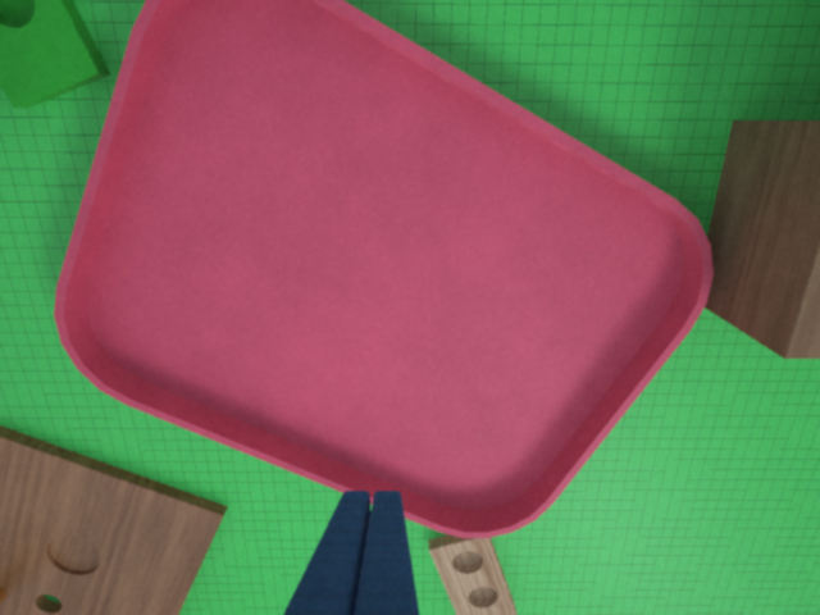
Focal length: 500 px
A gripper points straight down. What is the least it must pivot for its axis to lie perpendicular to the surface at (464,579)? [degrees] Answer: 2
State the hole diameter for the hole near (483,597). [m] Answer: 0.021
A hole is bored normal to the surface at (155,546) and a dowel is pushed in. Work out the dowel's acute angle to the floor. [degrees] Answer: 90
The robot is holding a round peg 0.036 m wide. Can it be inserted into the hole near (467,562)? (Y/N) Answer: N
